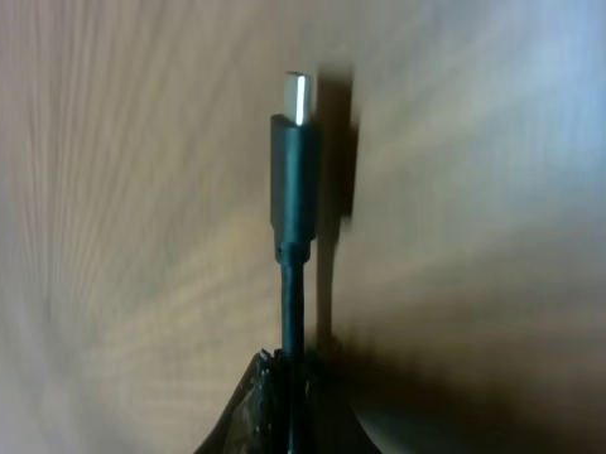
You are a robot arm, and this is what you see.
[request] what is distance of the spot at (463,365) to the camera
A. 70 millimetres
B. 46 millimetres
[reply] A
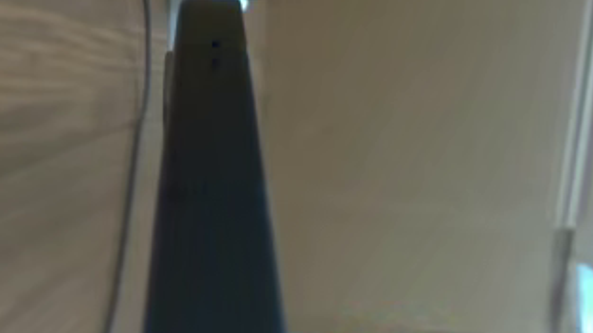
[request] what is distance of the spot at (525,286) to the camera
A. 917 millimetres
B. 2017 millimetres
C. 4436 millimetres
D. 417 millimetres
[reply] A
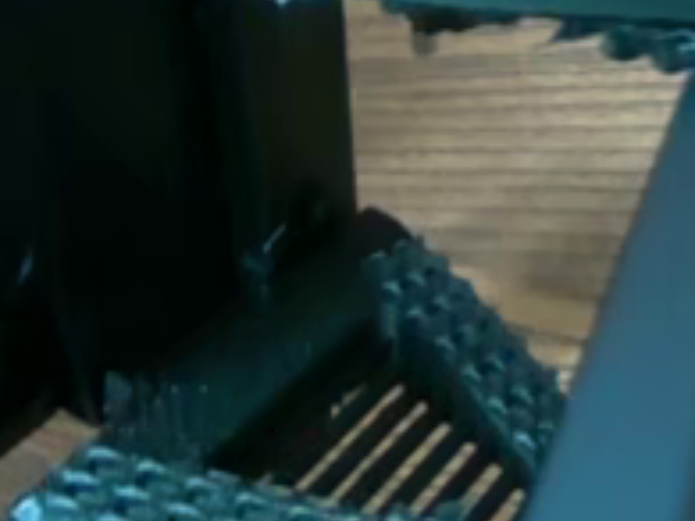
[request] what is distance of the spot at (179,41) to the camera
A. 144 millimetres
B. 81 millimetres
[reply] A
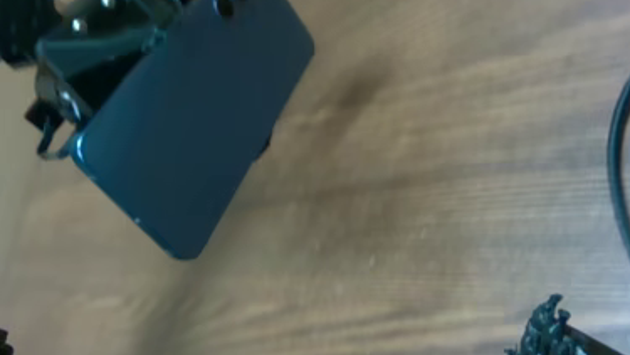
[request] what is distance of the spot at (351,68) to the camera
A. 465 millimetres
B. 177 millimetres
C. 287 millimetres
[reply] A
